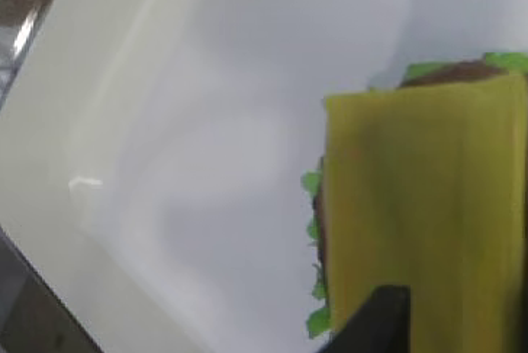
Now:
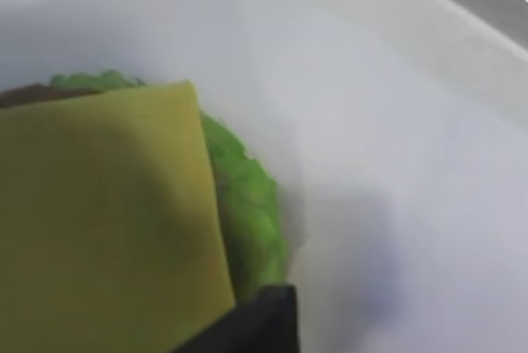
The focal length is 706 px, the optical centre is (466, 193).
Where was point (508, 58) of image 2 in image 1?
out of view
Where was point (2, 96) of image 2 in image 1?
[438, 71]
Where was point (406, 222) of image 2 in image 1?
out of view
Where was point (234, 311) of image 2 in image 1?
on the gripper
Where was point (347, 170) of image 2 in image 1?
out of view
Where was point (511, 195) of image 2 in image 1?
out of view
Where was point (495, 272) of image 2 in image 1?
out of view
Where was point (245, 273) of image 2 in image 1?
out of view
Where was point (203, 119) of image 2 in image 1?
out of view
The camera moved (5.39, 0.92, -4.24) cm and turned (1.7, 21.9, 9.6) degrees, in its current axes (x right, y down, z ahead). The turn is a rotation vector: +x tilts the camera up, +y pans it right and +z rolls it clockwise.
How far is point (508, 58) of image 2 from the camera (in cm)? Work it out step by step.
Same point in image 1: out of view, so can't triangulate
Estimated depth ≈ 23.4 cm
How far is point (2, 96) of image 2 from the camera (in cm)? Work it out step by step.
Same point in image 1: (438, 71)
Lens distortion: small
Corrected for the turn = (438, 71) rotated by (-1.7, -21.9, -9.6) degrees = (130, 113)
Shift in x = 130 - 2 = 128 px
Pixels from centre = 130 - 466 = -336 px
Depth = (focal length · move right - pixels from centre · move ahead) / shift = (706 · 5.39 - (-336) · (-4.24)) / 128 = (3805.34 - 1424.64) / 128 = 2380.7 / 128 = 18.6 cm
